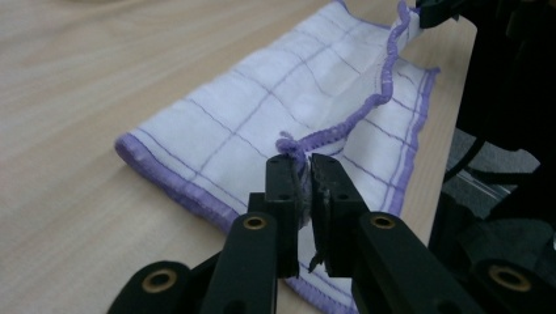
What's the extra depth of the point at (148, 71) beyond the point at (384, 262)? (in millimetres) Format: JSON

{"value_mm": 129}

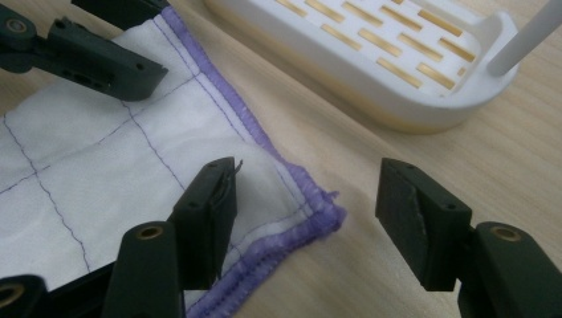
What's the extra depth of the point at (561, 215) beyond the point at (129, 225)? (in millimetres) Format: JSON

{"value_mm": 21}

